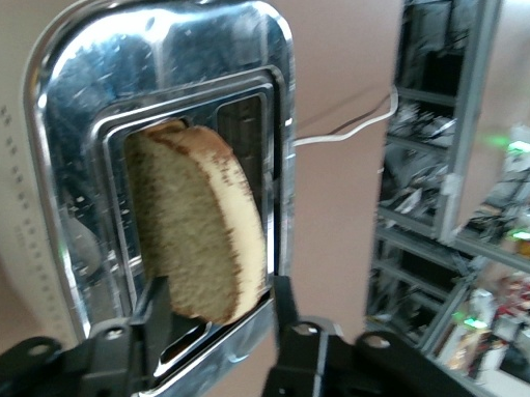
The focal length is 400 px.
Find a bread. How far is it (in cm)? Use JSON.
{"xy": [199, 231], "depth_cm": 17.2}
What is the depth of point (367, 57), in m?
0.653
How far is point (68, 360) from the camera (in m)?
0.110
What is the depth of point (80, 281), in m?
0.170
